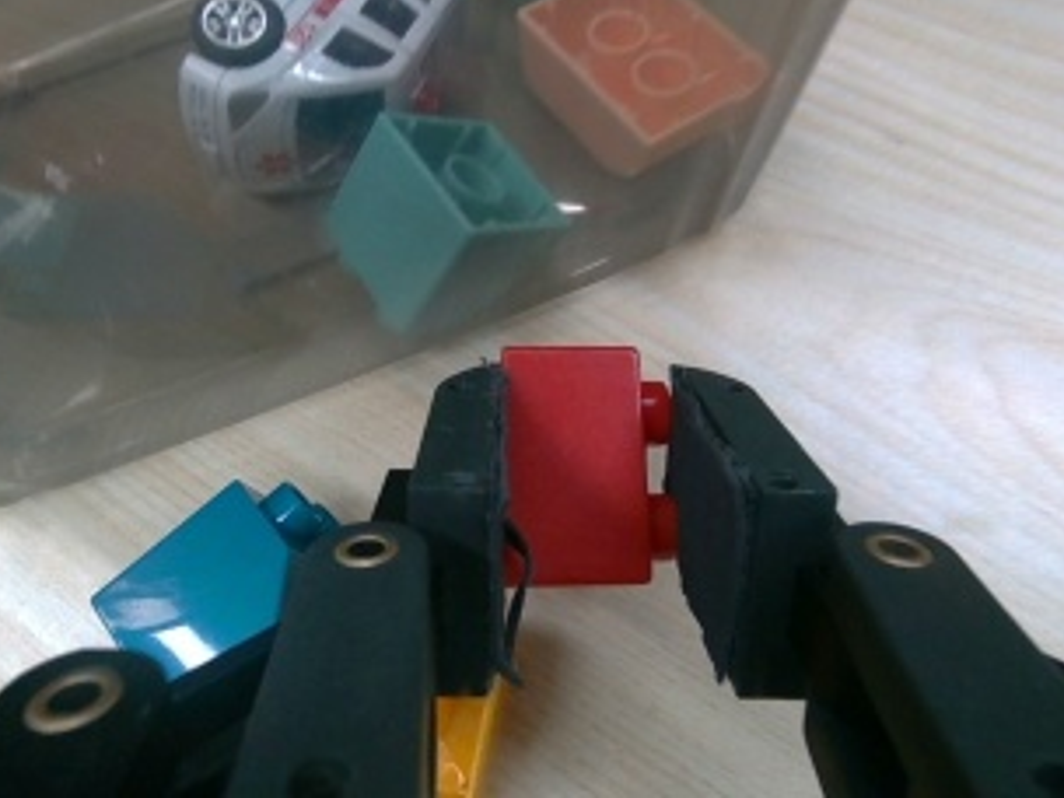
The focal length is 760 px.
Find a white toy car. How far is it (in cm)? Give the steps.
Location: (316, 36)
Edge pixels: (183, 75), (421, 75)
Size in the image = 421 − 183 = 238 px
Real size ≈ 4.5 cm
Distance from the camera = focal length × real size ÷ size in the image = 760 × 4.5 ÷ 238 = 14.4 cm
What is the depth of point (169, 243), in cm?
18.0
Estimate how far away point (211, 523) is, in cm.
12.2
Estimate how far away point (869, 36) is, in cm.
18.9
